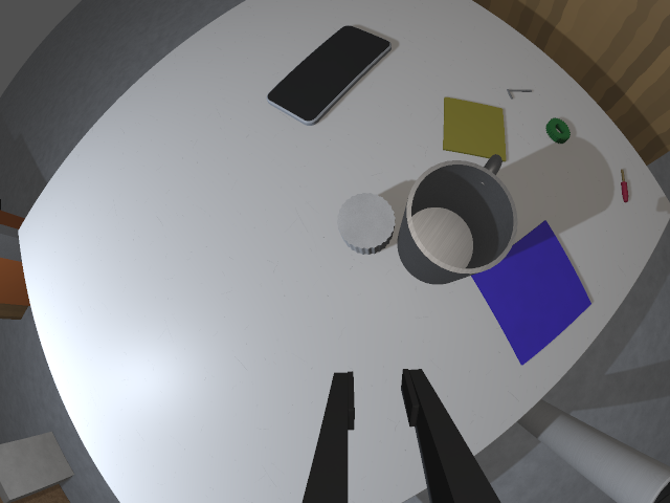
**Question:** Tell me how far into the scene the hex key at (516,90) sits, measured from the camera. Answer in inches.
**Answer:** 11.1 in.

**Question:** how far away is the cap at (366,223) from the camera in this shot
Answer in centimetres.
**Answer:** 25.0 cm.

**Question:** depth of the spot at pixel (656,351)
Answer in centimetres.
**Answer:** 67.4 cm.

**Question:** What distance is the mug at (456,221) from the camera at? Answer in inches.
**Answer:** 10.5 in.

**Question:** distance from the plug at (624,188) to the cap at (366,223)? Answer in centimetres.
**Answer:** 31.4 cm.

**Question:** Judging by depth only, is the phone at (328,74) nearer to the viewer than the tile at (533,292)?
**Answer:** No.

